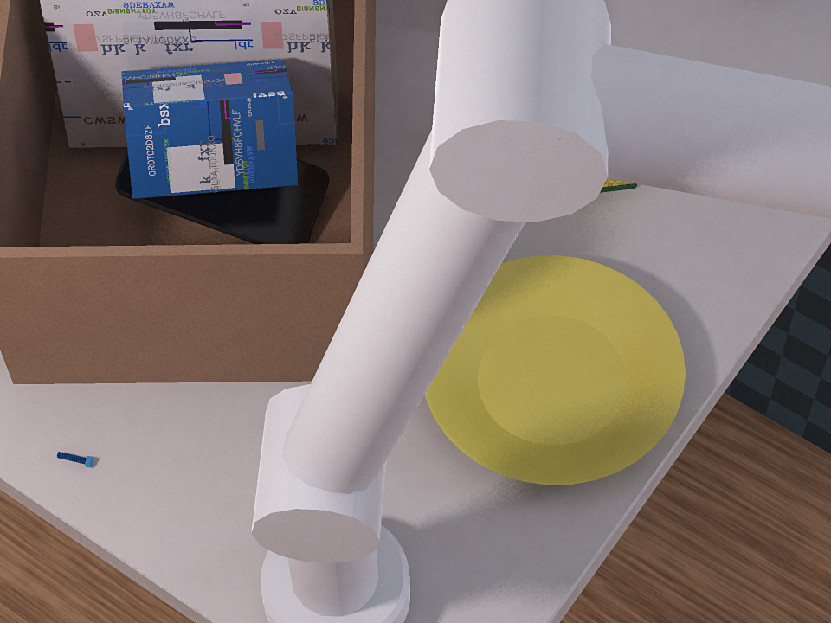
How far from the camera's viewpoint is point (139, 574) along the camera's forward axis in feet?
4.58

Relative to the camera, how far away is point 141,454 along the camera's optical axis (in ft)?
4.72

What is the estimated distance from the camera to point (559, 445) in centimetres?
143.3

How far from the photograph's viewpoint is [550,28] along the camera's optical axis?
2.826 feet

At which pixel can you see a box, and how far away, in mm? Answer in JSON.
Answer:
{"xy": [209, 128], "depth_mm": 1427}

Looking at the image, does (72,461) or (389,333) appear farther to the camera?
(72,461)

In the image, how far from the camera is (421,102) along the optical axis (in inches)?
62.83

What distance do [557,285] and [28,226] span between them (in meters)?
0.39

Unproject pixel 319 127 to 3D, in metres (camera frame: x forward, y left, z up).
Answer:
(1.547, 0.073, 0.140)

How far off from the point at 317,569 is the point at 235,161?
1.064 feet

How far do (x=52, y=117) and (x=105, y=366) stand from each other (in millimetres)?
244

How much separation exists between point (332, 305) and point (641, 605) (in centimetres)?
110.4

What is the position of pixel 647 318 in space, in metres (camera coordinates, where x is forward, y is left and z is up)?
(1.469, -0.168, -0.005)

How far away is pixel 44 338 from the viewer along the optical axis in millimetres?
1415

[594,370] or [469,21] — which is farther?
[594,370]

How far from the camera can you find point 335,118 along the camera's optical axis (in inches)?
60.83

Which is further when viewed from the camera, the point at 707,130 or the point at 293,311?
the point at 293,311

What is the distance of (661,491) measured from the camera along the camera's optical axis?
2.45 metres
